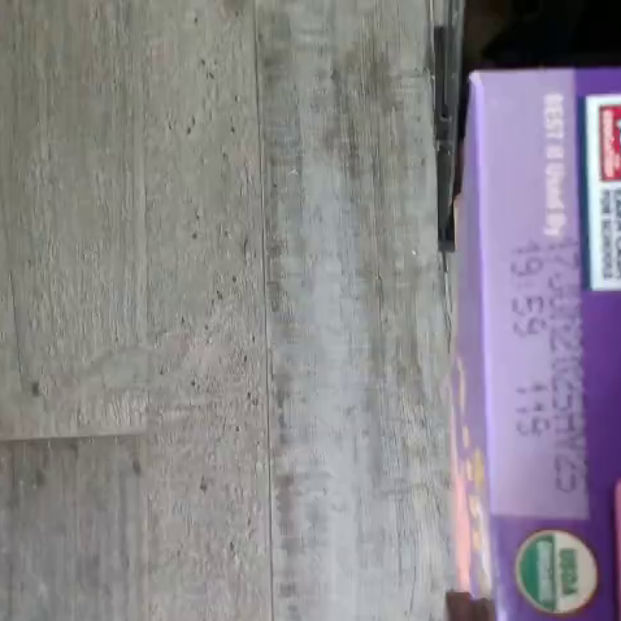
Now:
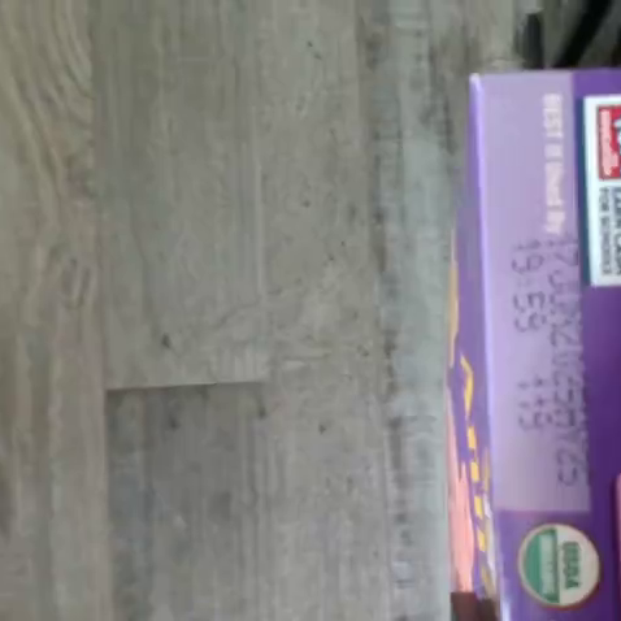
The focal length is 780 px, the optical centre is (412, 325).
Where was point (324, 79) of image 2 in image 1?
[216, 100]
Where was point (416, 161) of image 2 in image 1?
[316, 188]
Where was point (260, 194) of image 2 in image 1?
[144, 225]
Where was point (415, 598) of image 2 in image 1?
out of view
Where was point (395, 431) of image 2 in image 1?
[285, 490]
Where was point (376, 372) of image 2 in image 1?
[266, 422]
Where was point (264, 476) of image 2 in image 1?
[137, 539]
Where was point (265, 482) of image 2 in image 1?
[138, 547]
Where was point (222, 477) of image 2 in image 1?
[91, 540]
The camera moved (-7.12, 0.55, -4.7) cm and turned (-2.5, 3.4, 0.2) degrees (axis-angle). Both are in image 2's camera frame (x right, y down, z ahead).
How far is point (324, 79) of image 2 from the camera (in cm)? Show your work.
Same point in image 1: (216, 100)
Lens distortion: small
Corrected for the turn = (216, 100) rotated by (2.5, -3.4, -0.2) degrees = (162, 59)
Shift in x = 162 - 324 = -162 px
Pixels from centre = 162 - 412 = -250 px
Depth = (focal length * move right - pixels from centre * move ahead) / shift = (780 * (-7.12) - (-250) * (-4.7)) / (-162) = (-5553.6 - 1175) / (-162) = -6728.6 / (-162) = 41.5 cm
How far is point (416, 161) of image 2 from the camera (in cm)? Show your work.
Same point in image 1: (316, 188)
Lens distortion: small
Corrected for the turn = (316, 188) rotated by (2.5, -3.4, -0.2) degrees = (267, 152)
Shift in x = 267 - 416 = -149 px
Pixels from centre = 267 - 412 = -145 px
Depth = (focal length * move right - pixels from centre * move ahead) / shift = (780 * (-7.12) - (-145) * (-4.7)) / (-149) = (-5553.6 - 681.5) / (-149) = -6235.1 / (-149) = 41.8 cm
